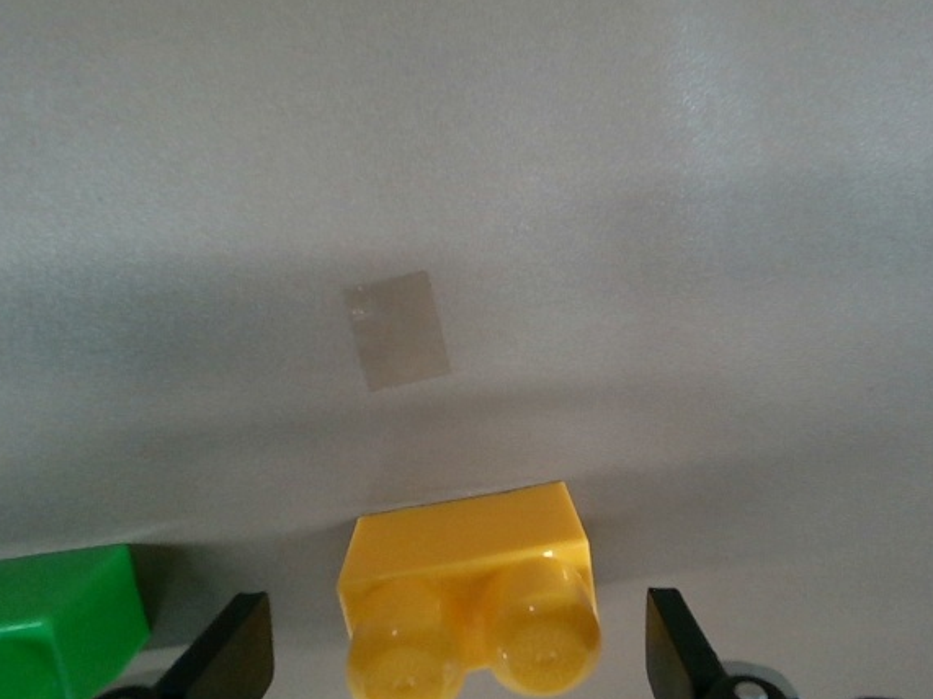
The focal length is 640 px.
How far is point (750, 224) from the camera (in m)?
0.183
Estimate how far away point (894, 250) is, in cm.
18.9
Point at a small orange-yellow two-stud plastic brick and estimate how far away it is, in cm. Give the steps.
Location: (455, 588)
Opposite edges: (346, 626), (592, 583)
Span in the image = √((592 − 346)² + (626 − 583)²) = 250 px
Actual span ≈ 6.2 cm
Depth = focal length × actual span ÷ span in the image = 640 × 6.2 ÷ 250 = 15.9 cm
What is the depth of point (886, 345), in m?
0.194
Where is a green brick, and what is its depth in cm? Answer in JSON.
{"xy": [59, 618], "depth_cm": 15.2}
